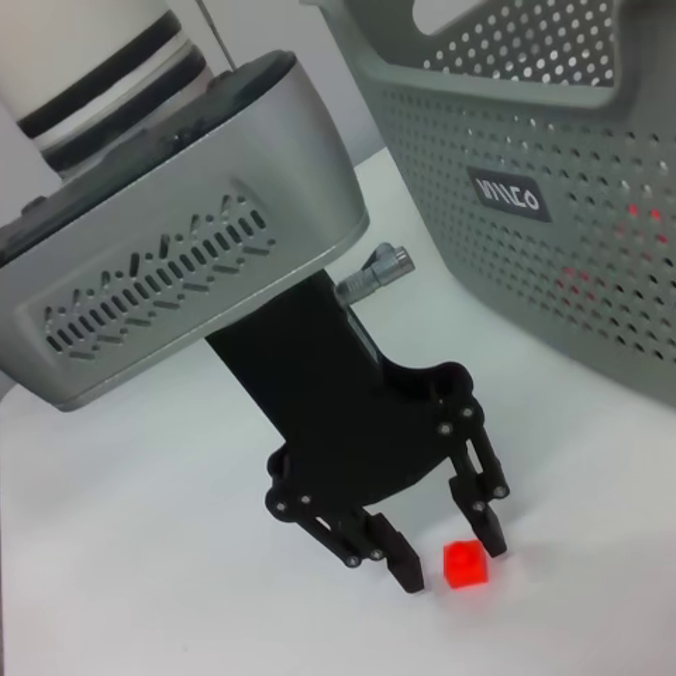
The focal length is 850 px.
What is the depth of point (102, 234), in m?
0.21
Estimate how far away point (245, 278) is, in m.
0.22
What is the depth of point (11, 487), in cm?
60.0
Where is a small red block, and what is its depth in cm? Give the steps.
Pixel: (464, 556)
Endpoints: (463, 543), (467, 586)
Span in pixels = sqrt((467 - 463)^2 + (586 - 543)^2) = 43 px
Real span ≈ 1.7 cm
Distance from the camera = focal length * real span / span in pixels = 850 * 1.7 / 43 = 33.6 cm
